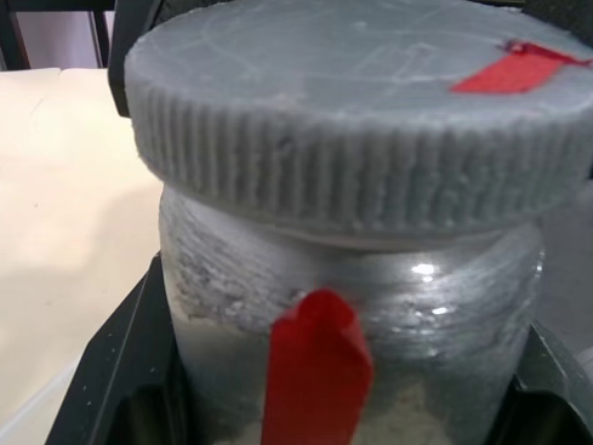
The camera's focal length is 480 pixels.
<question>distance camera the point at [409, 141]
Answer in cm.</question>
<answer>Depth: 4.8 cm.</answer>
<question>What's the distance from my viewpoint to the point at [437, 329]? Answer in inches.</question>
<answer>I'd estimate 2.2 in.</answer>
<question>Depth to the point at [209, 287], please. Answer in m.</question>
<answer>0.057 m, roughly.</answer>
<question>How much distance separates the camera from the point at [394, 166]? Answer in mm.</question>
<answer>50 mm from the camera.</answer>
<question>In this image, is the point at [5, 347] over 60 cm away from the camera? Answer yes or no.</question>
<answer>No</answer>
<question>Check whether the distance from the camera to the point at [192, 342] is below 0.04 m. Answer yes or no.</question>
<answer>No</answer>
